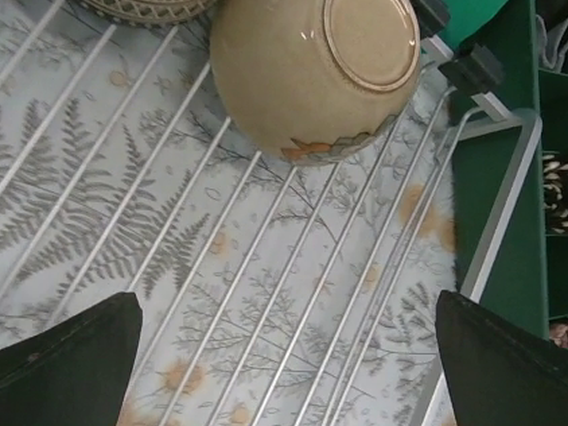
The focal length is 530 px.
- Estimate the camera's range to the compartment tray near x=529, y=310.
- 13.6 inches
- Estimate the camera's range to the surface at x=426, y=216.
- 15.8 inches
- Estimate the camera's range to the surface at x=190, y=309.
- 12.1 inches
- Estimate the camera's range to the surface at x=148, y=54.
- 12.1 inches
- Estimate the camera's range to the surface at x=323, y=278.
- 13.9 inches
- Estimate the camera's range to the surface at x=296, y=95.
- 9.7 inches
